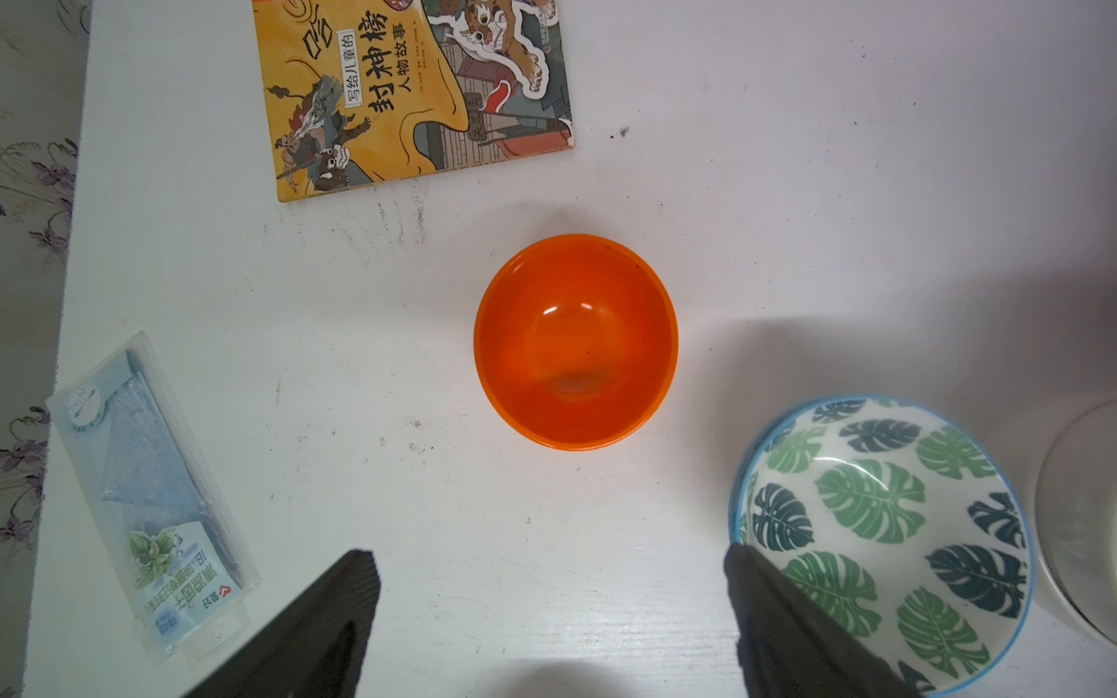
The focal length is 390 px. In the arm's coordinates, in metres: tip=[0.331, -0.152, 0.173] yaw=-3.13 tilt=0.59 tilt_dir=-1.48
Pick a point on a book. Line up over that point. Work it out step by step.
Book: at (409, 88)
Spot straight below the gripper: (566, 457)
Error right in the image ≈ -0.115 m
Error up in the image ≈ 0.254 m
Image right, in the arm's axes = (cos(yaw), sin(yaw)) = (cos(-3.13), sin(-3.13)) = (-1.000, -0.012)
Image up, in the arm's axes = (-sin(yaw), cos(yaw)) = (0.012, -1.000)
Move = error right × image right + error up × image up = -0.115 × (-1.000, -0.012) + 0.254 × (0.012, -1.000) = (0.118, -0.253) m
Goal = tip + move = (0.331, -0.152) + (0.118, -0.253) = (0.449, -0.405) m
Distance to move = √(0.118² + (-0.253)²) = 0.279 m
Lined up already (within 0.02 m)? 0.279 ≥ 0.02, so no
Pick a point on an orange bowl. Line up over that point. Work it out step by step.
Orange bowl: at (576, 333)
Spot straight below the gripper: (566, 457)
Error right in the image ≈ 0.008 m
Error up in the image ≈ 0.077 m
Image right, in the arm's axes = (cos(yaw), sin(yaw)) = (cos(-3.13), sin(-3.13)) = (-1.000, -0.012)
Image up, in the arm's axes = (-sin(yaw), cos(yaw)) = (0.012, -1.000)
Move = error right × image right + error up × image up = 0.008 × (-1.000, -0.012) + 0.077 × (0.012, -1.000) = (-0.007, -0.077) m
Goal = tip + move = (0.331, -0.152) + (-0.007, -0.077) = (0.324, -0.229) m
Distance to move = √((-0.007)² + (-0.077)²) = 0.077 m
Lined up already (within 0.02 m)? 0.077 ≥ 0.02, so no
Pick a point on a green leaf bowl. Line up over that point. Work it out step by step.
Green leaf bowl: at (874, 502)
Spot straight below the gripper: (566, 457)
Error right in the image ≈ 0.173 m
Error up in the image ≈ -0.018 m
Image right, in the arm's axes = (cos(yaw), sin(yaw)) = (cos(-3.13), sin(-3.13)) = (-1.000, -0.012)
Image up, in the arm's axes = (-sin(yaw), cos(yaw)) = (0.012, -1.000)
Move = error right × image right + error up × image up = 0.173 × (-1.000, -0.012) + (-0.018) × (0.012, -1.000) = (-0.173, 0.016) m
Goal = tip + move = (0.331, -0.152) + (-0.173, 0.016) = (0.158, -0.136) m
Distance to move = √((-0.173)² + 0.016²) = 0.174 m
Lined up already (within 0.02 m)? 0.174 ≥ 0.02, so no
